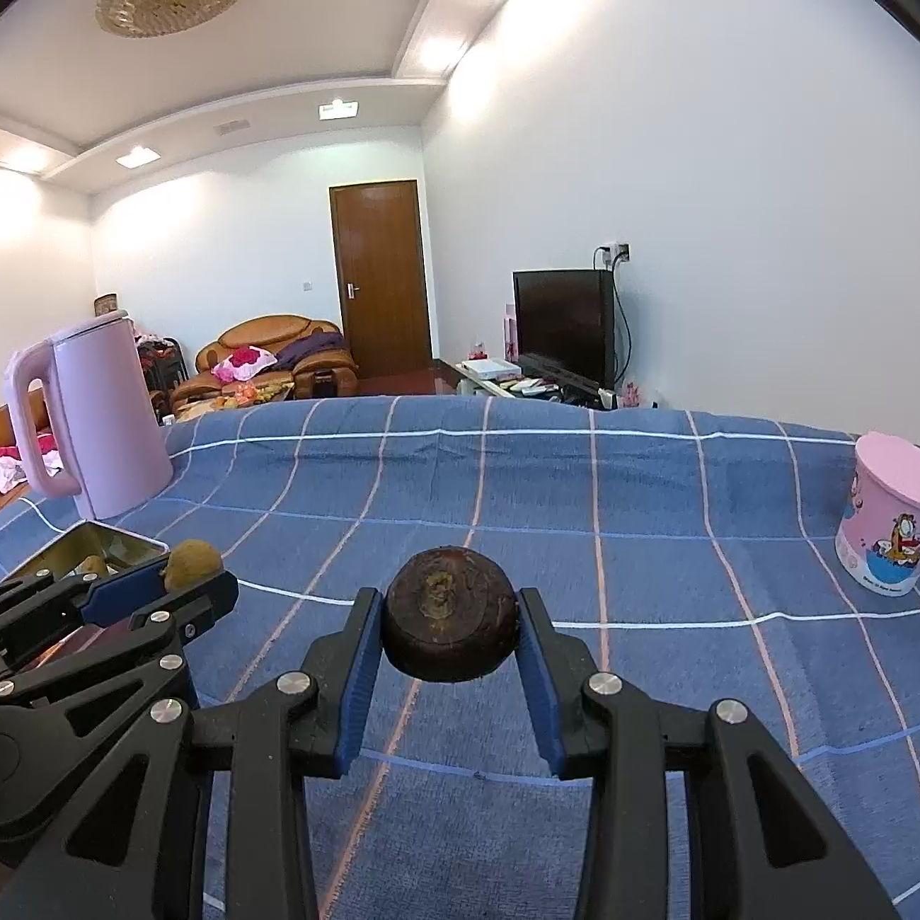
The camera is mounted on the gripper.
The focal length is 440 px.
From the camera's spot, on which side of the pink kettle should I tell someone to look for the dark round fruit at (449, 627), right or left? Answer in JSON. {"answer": "right"}
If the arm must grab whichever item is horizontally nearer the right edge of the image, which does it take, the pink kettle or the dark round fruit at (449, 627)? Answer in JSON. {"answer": "the dark round fruit"}
